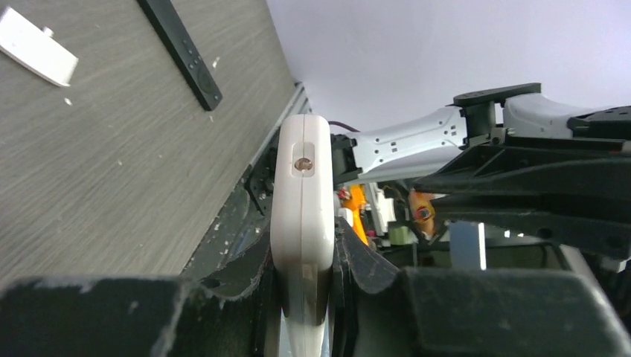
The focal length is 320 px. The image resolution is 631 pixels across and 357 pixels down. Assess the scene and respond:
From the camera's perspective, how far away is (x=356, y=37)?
2.305ft

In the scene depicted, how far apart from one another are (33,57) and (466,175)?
32.0 cm

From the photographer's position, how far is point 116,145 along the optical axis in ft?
0.939

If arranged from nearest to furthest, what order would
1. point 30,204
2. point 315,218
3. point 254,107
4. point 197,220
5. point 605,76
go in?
point 315,218
point 30,204
point 197,220
point 254,107
point 605,76

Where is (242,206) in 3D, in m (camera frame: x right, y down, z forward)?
(-0.107, 0.040, 0.470)

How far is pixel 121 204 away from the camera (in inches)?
11.18

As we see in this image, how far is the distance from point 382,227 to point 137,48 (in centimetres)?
136.9

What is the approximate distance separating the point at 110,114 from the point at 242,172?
0.720ft

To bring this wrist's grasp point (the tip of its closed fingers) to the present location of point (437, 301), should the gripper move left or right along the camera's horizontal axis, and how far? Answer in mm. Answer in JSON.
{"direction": "right", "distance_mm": 18}

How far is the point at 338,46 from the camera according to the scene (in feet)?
2.364

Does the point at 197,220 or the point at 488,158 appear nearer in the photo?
the point at 488,158

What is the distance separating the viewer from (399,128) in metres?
0.515

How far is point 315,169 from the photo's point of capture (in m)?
0.089

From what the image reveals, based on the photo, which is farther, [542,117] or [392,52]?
[392,52]

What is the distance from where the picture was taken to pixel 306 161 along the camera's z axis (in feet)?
0.296

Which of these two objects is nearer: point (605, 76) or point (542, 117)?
point (542, 117)

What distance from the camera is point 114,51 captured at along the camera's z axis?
297mm

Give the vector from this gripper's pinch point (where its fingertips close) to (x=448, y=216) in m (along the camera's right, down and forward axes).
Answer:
(0.090, 0.006, 0.061)

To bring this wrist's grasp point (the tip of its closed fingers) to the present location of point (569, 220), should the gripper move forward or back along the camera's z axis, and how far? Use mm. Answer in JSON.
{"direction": "forward", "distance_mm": 42}

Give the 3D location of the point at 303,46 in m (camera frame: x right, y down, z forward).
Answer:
(-0.026, -0.304, 0.733)

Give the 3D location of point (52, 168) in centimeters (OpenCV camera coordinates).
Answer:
(-19.3, -0.8, 23.3)

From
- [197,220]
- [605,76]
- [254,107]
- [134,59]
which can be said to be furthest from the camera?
[605,76]

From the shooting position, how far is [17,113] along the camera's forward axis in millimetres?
218

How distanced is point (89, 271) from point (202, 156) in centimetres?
18.4

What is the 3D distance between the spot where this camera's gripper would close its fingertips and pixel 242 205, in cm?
33.8

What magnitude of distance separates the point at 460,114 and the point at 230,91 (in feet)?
1.196

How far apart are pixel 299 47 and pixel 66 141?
0.584 metres
